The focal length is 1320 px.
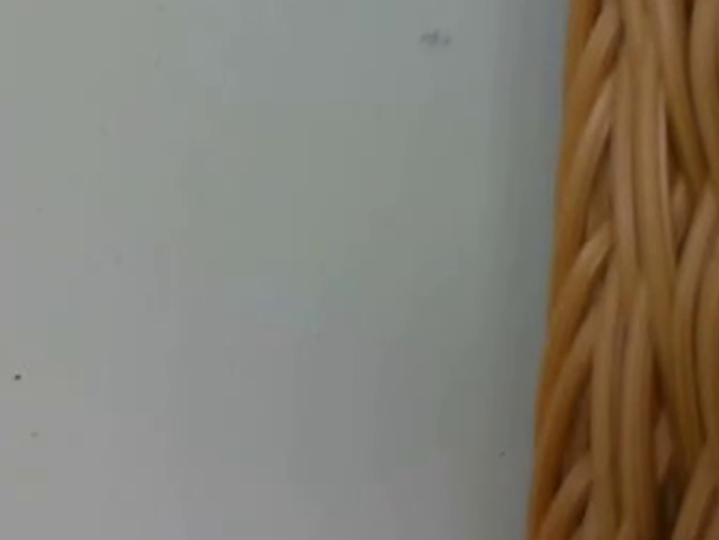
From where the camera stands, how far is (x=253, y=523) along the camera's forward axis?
8.11 inches

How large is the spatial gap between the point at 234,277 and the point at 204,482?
0.032m

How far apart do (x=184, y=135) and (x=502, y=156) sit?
5.9 cm

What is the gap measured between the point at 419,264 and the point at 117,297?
53 millimetres

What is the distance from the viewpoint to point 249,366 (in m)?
0.207

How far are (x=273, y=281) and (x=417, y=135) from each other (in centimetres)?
3.7

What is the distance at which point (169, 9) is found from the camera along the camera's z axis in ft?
0.674

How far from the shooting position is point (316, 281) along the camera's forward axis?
0.701 feet

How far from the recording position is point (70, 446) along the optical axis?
19.4cm

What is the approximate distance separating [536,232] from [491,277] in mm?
13

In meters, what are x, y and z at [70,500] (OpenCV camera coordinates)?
(-0.043, 0.034, 0.193)

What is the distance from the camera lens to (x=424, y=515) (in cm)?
22.3

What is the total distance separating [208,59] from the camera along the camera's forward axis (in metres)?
0.209

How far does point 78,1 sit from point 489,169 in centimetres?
7.7

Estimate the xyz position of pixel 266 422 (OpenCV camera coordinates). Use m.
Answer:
(-0.015, 0.024, 0.208)

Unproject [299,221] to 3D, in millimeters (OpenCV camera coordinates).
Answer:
(-10, -8, 213)

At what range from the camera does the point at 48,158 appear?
193mm

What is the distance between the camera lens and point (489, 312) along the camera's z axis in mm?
232
